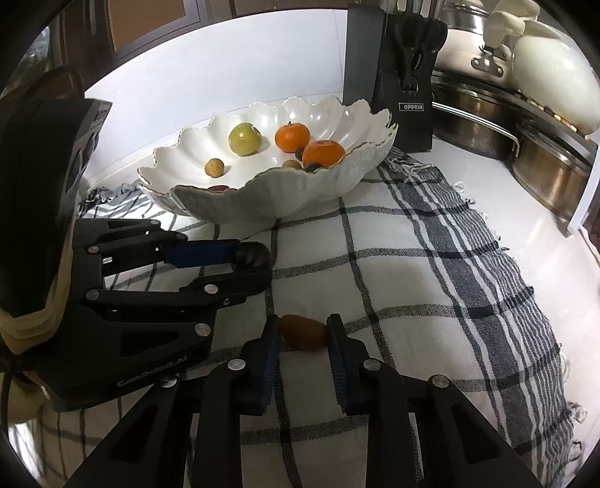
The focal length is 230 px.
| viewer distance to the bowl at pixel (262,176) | 12.3 cm |
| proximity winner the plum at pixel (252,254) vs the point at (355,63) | the plum at pixel (252,254) |
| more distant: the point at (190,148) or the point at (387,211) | the point at (190,148) |
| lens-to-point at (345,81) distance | 29.2 cm |
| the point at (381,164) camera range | 25.1 cm |
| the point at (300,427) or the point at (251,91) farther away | the point at (251,91) |
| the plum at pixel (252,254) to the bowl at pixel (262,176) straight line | 5.4 cm |
